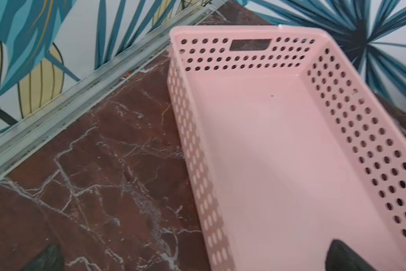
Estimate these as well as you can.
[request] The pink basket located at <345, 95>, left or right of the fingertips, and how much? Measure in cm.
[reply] Centering the tool tip on the pink basket located at <345, 95> calls for a sideways translation of 22 cm right.
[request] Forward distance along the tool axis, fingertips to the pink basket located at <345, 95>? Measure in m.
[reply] The approach depth from the fingertips to the pink basket located at <345, 95> is about 0.28 m.
